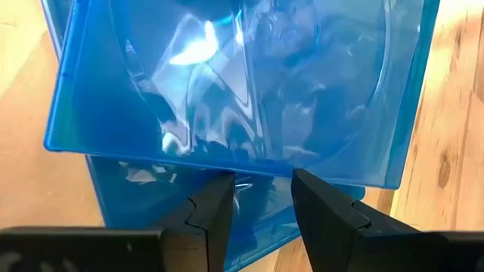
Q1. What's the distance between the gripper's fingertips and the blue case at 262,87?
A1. Approximately 45 mm

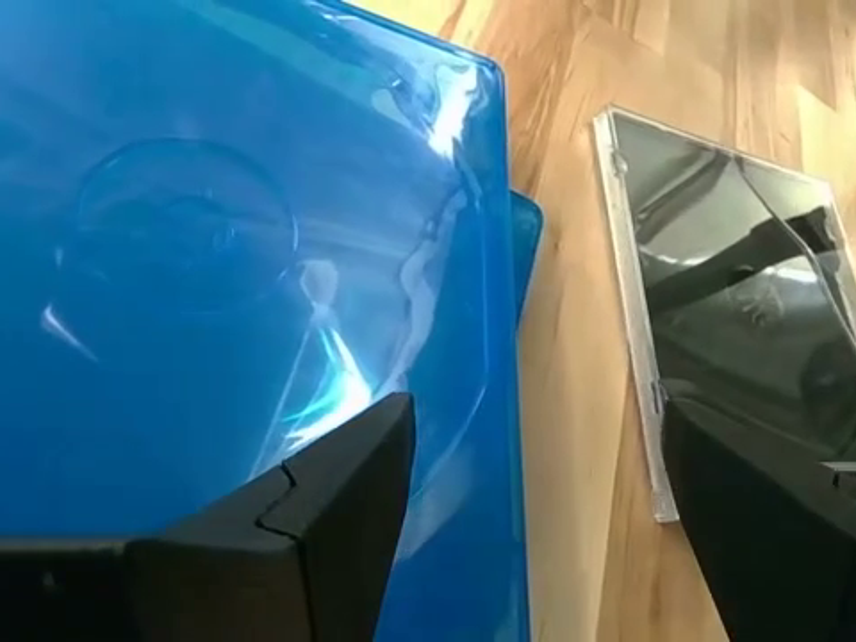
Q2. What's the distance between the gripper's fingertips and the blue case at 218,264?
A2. Approximately 79 mm

